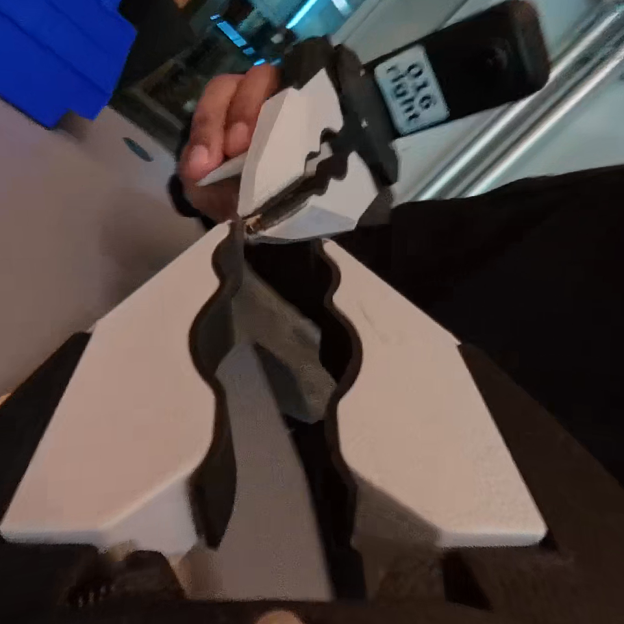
Relative to the camera, the surface at (x=480, y=111) sits at a depth of 26.0 cm.
How much farther the surface at (x=241, y=577) is than the surface at (x=394, y=492) from the camera: 14.7 cm.
The surface at (x=445, y=576) and the surface at (x=558, y=91) sit about 340.2 cm from each other.
The estimated depth of the surface at (x=393, y=353) from the camera is 9.3 cm.
The camera is separated from the surface at (x=120, y=552) by 6.4 cm.
